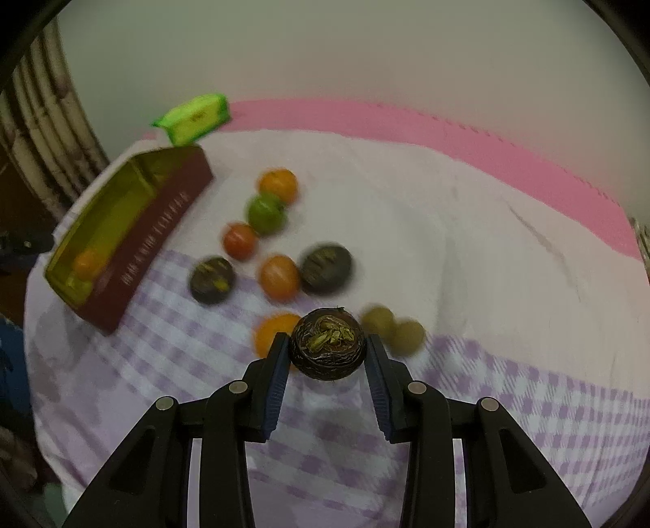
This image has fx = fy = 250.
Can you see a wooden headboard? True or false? False.
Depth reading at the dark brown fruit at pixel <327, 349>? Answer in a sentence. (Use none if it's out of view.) The depth of the dark brown fruit at pixel <327, 349> is 10.9 centimeters.
